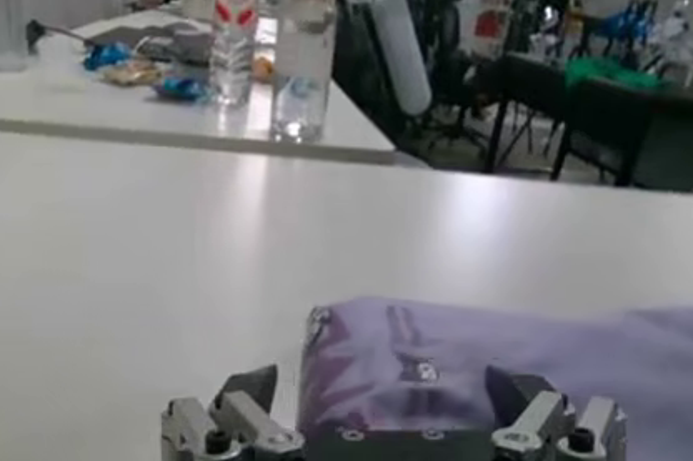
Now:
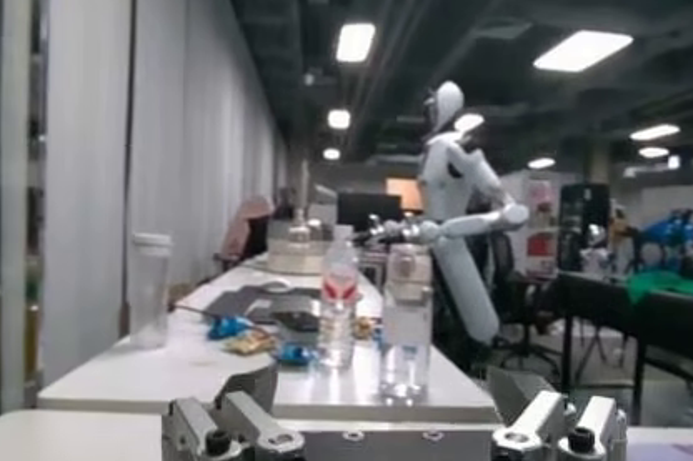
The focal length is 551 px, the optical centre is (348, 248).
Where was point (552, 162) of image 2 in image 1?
out of view
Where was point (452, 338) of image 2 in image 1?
[382, 112]
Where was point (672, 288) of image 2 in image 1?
[609, 75]
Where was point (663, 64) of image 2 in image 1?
out of view
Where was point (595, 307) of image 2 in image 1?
[531, 91]
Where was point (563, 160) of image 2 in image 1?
out of view
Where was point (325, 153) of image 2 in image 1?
out of view
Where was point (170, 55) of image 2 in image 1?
out of view
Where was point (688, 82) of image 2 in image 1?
out of view
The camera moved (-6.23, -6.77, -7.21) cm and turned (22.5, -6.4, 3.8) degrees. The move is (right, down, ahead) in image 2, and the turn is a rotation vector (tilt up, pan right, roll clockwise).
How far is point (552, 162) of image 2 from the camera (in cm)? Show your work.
Match in image 1: out of view, so can't triangulate
Depth by eye ≈ 779.4 cm
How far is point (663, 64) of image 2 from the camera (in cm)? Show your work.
Match in image 1: out of view, so can't triangulate
Depth by eye ≈ 691.3 cm
